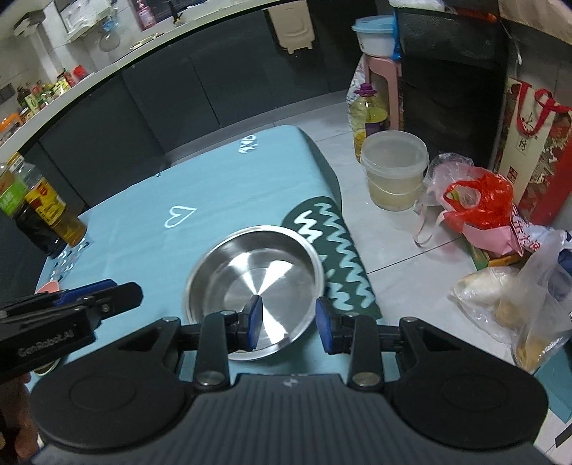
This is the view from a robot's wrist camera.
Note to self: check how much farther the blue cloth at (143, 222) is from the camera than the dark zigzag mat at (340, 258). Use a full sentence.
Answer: With the dark zigzag mat at (340, 258) set to zero depth, the blue cloth at (143, 222) sits at 4.7 in.
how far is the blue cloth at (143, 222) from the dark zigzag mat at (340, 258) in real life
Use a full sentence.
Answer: From the dark zigzag mat at (340, 258) to the blue cloth at (143, 222) it is 11.5 in.
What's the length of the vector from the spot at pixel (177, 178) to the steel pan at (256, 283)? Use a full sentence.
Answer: The distance separating the spot at pixel (177, 178) and the steel pan at (256, 283) is roughly 10.4 in.
